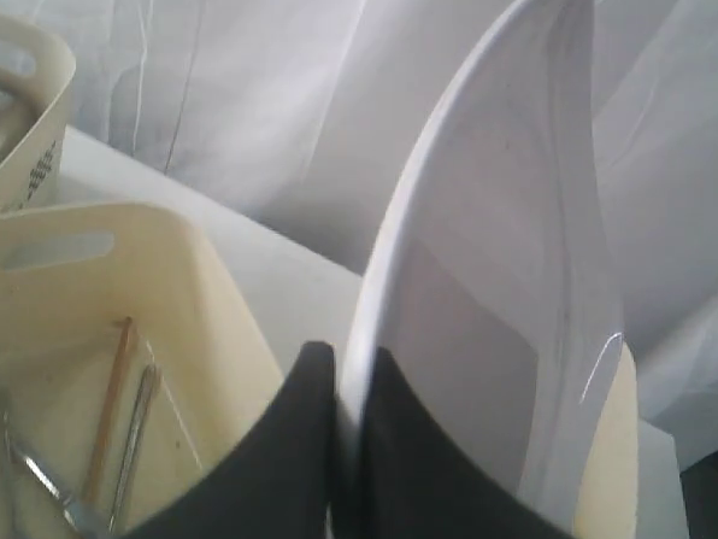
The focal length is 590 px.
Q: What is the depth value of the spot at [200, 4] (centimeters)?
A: About 59.8 centimeters.
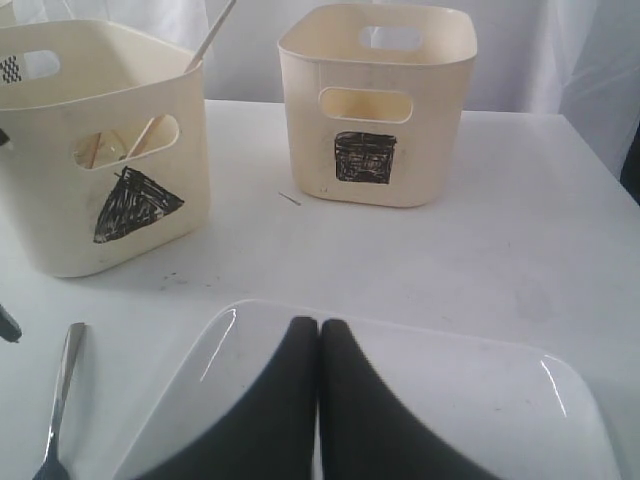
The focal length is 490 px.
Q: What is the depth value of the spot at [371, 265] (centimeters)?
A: About 42.6 centimeters.
